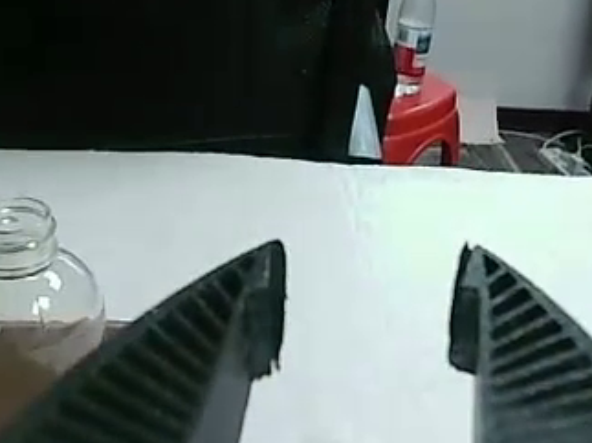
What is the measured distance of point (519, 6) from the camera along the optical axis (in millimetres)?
2184

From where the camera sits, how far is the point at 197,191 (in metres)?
0.469

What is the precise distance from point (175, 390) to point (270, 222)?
1.139 feet

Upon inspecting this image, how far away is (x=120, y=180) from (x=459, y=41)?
189.2cm

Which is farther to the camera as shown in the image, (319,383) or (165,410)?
(319,383)

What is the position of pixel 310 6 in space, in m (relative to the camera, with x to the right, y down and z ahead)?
(0.011, -0.159, 0.601)

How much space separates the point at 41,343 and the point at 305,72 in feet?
1.442

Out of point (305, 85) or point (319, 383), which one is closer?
point (319, 383)

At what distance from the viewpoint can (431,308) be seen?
401 mm

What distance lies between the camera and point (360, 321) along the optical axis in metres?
0.390

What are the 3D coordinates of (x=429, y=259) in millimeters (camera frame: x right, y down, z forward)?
(70, 19, 436)

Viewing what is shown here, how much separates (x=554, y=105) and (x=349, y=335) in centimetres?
212.2

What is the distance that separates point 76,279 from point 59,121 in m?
0.415

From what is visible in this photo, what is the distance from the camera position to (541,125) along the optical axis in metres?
2.327

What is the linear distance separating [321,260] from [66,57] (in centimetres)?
28.3

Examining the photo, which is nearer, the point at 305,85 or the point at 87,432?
the point at 87,432

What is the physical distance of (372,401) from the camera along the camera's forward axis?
0.346 meters

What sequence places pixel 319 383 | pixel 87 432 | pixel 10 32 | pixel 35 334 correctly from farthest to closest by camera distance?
pixel 10 32
pixel 319 383
pixel 35 334
pixel 87 432

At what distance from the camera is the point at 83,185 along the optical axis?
18.36 inches

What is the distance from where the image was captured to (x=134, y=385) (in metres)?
0.101

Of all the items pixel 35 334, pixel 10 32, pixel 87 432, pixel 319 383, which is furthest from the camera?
pixel 10 32

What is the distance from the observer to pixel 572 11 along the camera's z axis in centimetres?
220.1

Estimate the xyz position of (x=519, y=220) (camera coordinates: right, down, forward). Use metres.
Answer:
(0.127, -0.001, 0.474)
